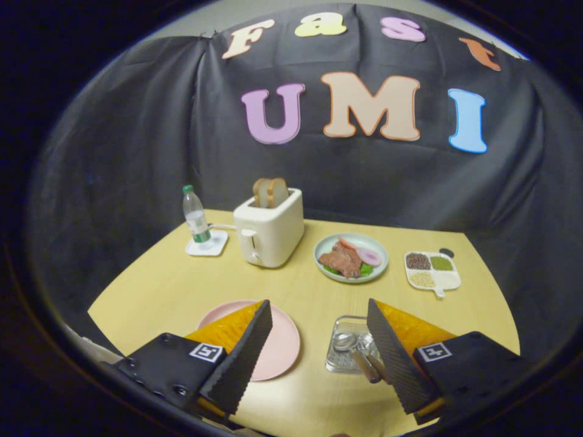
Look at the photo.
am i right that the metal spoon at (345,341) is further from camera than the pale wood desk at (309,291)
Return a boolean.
false
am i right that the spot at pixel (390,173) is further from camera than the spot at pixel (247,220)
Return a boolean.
true
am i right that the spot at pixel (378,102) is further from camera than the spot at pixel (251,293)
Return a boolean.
true
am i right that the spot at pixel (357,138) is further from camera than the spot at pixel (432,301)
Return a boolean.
true
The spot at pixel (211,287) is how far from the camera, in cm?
approx. 46.3 cm
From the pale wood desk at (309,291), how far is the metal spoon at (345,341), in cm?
approx. 18.6 cm
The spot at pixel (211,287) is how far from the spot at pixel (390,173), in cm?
approx. 72.0 cm
